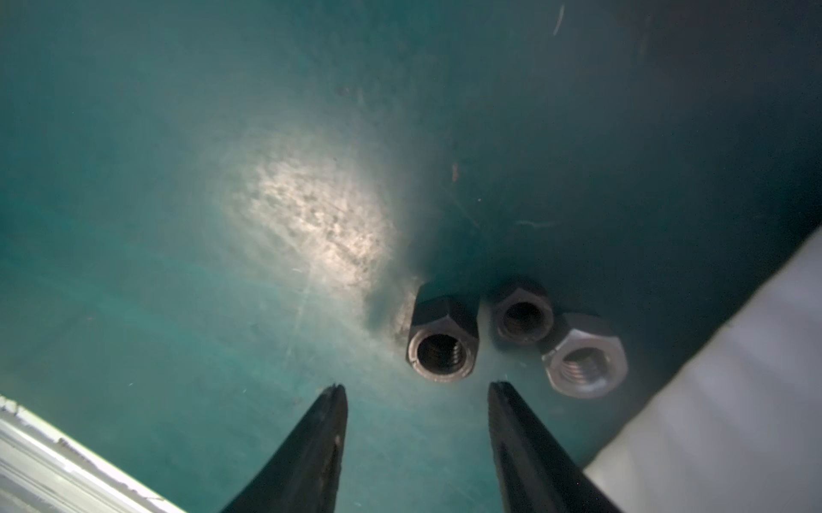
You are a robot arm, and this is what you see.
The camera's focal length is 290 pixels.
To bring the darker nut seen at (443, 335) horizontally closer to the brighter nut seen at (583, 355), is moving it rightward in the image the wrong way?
no

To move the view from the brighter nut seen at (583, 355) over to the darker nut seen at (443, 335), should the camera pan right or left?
left

